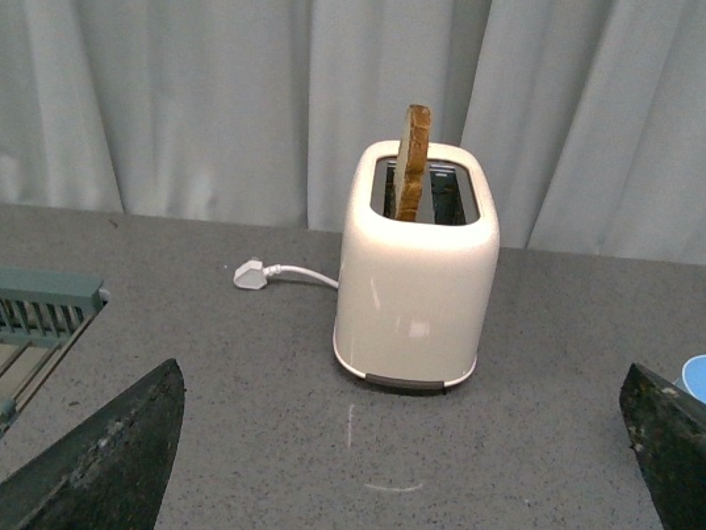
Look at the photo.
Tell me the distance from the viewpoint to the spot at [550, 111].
63.7 cm
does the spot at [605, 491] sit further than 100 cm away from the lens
no
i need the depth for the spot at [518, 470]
41.9 cm
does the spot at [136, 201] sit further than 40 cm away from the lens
yes
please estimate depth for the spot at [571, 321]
59.3 cm
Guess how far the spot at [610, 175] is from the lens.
65.3 cm
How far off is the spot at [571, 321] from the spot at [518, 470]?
23.1 cm
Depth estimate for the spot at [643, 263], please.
71.1 cm
